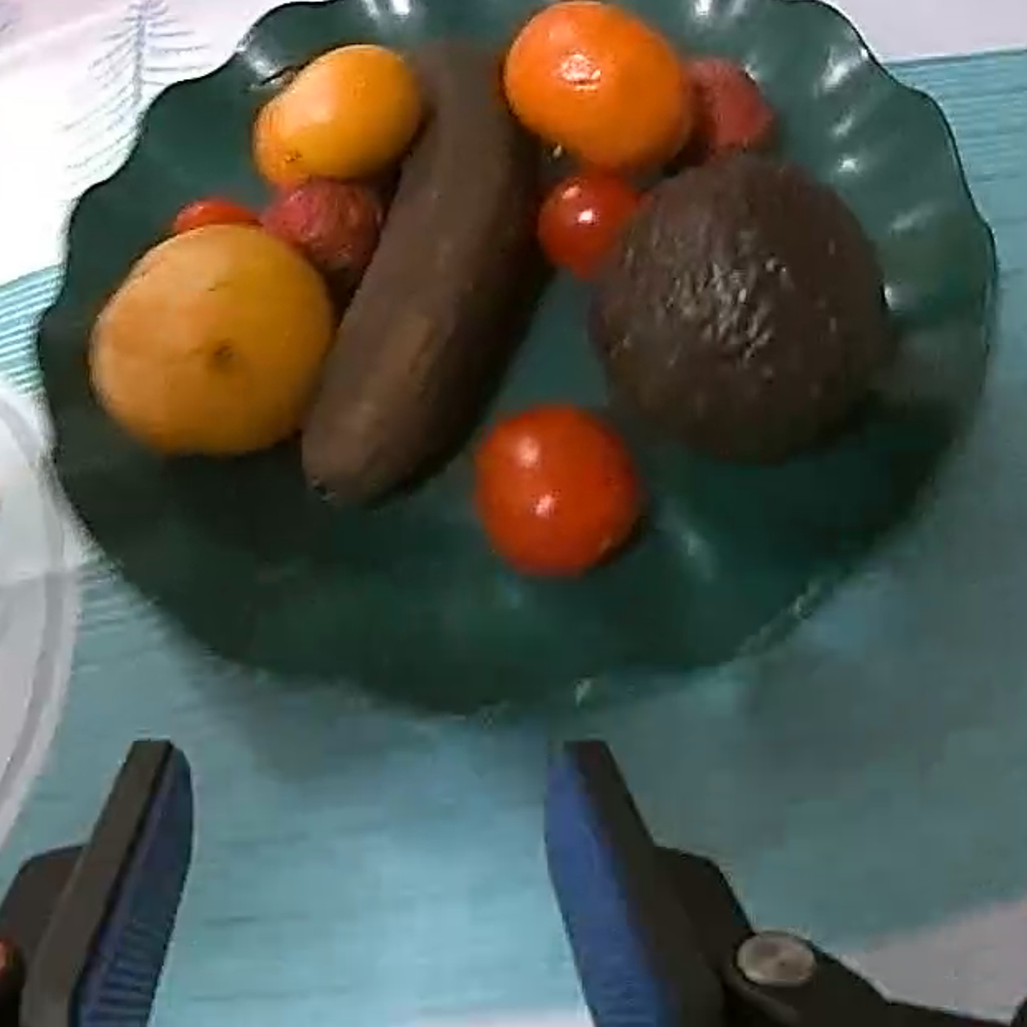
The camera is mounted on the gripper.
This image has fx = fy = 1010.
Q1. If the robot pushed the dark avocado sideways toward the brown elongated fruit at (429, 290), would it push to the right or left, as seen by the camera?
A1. Left

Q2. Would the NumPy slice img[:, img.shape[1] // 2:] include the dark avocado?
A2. Yes

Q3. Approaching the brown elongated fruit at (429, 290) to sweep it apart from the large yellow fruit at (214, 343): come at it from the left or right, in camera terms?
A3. Left

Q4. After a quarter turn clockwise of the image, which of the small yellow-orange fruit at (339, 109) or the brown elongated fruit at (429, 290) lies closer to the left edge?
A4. The brown elongated fruit

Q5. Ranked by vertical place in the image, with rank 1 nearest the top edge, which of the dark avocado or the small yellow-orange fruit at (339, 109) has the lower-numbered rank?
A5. The small yellow-orange fruit

